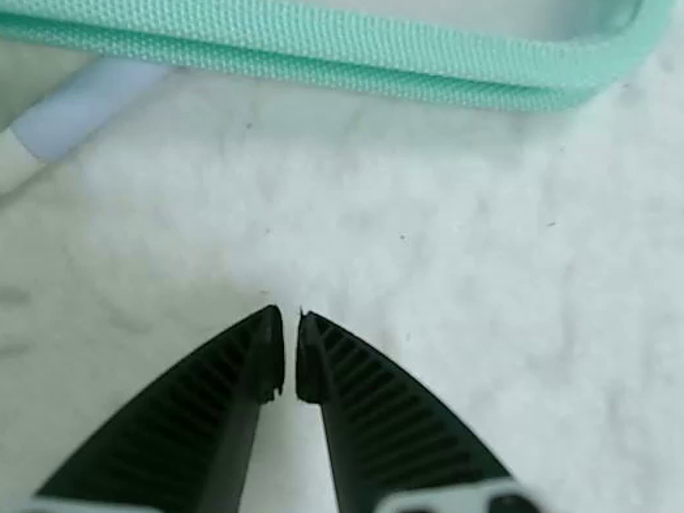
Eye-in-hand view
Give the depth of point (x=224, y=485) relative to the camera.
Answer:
Close to 9.7 centimetres.
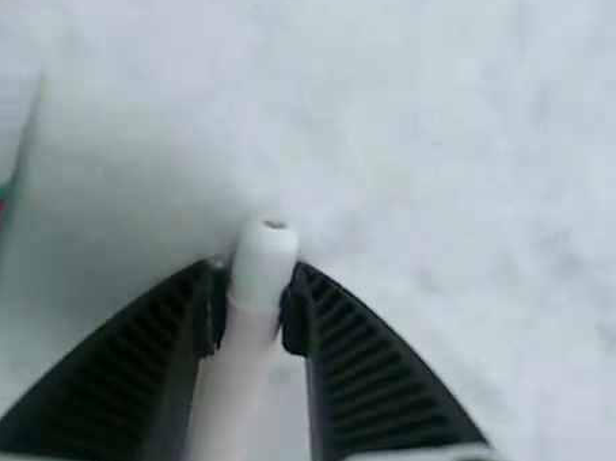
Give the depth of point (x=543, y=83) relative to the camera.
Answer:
Close to 13.0 centimetres.
